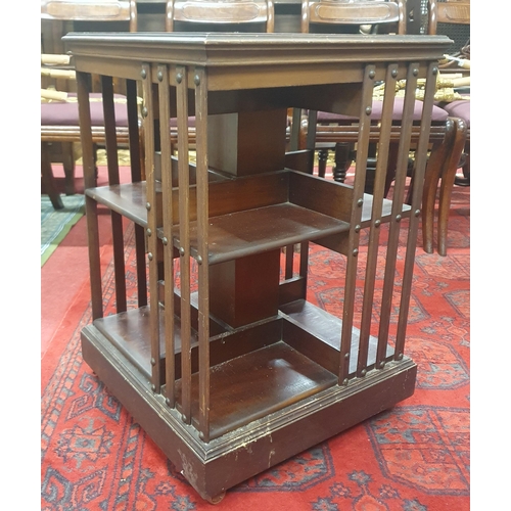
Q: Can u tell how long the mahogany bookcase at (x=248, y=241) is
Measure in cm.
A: I'd guess 89 cm.
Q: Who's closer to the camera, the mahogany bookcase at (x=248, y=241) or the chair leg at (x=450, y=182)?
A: The mahogany bookcase is closest.
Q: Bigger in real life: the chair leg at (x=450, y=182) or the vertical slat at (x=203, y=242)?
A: Going with the vertical slat.
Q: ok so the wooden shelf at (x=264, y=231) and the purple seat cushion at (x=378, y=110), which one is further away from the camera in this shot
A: It would be the purple seat cushion.
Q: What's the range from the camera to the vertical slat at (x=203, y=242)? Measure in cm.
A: Approximately 146 cm.
